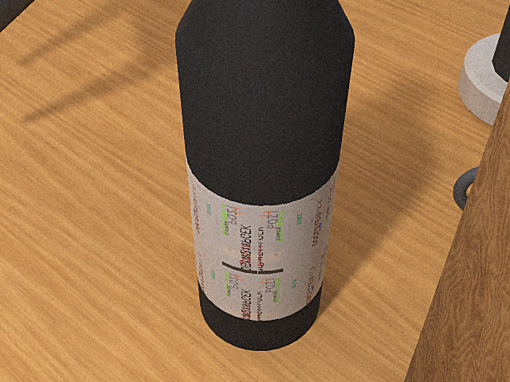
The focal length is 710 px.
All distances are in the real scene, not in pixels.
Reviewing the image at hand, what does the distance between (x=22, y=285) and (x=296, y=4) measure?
327mm

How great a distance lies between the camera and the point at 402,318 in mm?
512

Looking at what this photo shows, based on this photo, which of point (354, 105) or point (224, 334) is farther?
point (354, 105)

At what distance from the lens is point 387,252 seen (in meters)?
0.55

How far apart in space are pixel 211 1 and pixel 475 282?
0.17m

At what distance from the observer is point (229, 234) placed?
0.40m

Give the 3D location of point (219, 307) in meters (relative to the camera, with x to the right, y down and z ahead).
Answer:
(-0.023, 0.077, 0.470)

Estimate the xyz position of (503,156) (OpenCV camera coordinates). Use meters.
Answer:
(0.091, -0.013, 0.261)

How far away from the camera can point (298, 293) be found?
1.485 ft

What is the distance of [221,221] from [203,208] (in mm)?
13

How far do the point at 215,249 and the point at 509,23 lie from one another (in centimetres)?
35.1

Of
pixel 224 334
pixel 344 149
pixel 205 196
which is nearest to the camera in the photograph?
pixel 205 196

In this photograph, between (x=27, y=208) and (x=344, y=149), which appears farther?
(x=344, y=149)

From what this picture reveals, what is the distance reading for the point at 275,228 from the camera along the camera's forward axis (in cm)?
39.3

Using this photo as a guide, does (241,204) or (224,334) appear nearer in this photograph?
(241,204)

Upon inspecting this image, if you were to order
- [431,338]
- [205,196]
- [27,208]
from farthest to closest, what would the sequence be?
[27,208] > [205,196] > [431,338]

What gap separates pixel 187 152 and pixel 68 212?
0.728 ft

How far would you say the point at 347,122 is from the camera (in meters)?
0.65

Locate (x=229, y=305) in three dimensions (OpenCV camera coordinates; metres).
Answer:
(-0.016, 0.074, 0.459)

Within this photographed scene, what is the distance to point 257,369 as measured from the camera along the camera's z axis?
19.09 inches

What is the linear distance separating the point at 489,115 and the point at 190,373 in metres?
0.35

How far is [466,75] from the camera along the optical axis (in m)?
0.65

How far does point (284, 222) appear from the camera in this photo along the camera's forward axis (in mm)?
391
